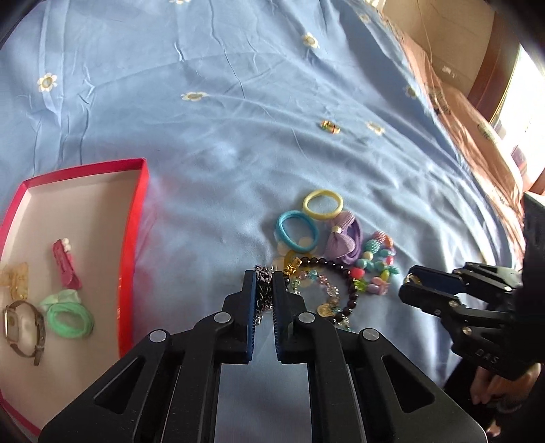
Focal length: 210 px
Query: Can you tell how far pixel (101, 160) is from the camera, in centimetres?
Result: Around 20.0 cm
Query: Can you estimate how far pixel (159, 214) is from pixel (101, 160), in centimetres?
Result: Around 13.3 cm
Query: what's the real distance pixel (403, 232) to pixel (348, 94)
I need it in centimetres.
Result: Around 39.4 cm
Query: I need to know which of pixel (403, 232) and pixel (236, 339) is farther from the camera.
Result: Pixel (403, 232)
Query: depth from camera for pixel (403, 254)
I need it in centimetres.
Result: Around 17.7 cm
Query: Compute the depth of pixel (159, 214) in camera coordinates. I need it in centimetres.
Result: Around 17.7 cm
Query: whether pixel (348, 94) is farther from the viewer than pixel (230, 219)
Result: Yes
Query: How far apart are pixel (236, 339) and pixel (403, 254) in real space, point to point, in centimetres?
Result: Around 18.6 cm
